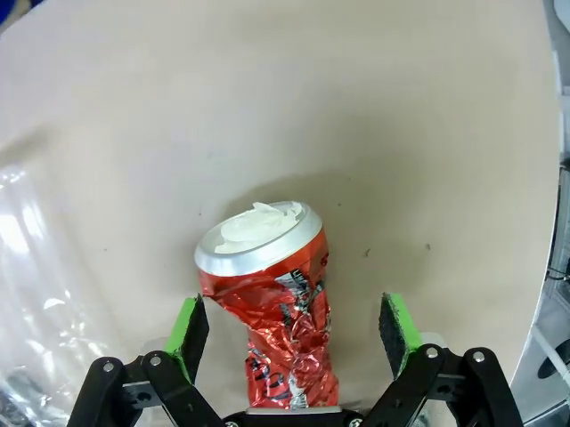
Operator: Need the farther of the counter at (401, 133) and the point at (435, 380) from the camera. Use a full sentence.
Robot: Between the counter at (401, 133) and the point at (435, 380), the greater distance from the camera belongs to the counter at (401, 133).
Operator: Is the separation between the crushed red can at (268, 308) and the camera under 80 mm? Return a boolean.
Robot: false
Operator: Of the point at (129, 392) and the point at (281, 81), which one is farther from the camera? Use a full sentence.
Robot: From the camera's viewpoint, the farther of the point at (281, 81) and the point at (129, 392) is the point at (281, 81).
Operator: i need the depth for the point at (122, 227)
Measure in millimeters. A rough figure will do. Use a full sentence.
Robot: Seen from the camera, the point at (122, 227) lies at a depth of 155 mm.
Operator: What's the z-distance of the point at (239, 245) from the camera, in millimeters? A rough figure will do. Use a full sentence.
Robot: In camera coordinates, the point at (239, 245) has a depth of 117 mm.
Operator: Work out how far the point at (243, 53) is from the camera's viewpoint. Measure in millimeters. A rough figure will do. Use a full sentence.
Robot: The depth of the point at (243, 53) is 123 mm.
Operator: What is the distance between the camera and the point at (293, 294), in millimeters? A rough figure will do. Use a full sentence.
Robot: The depth of the point at (293, 294) is 118 mm.
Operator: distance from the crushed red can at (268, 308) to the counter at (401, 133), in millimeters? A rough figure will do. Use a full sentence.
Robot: The vector from the crushed red can at (268, 308) to the counter at (401, 133) has a length of 94 mm.
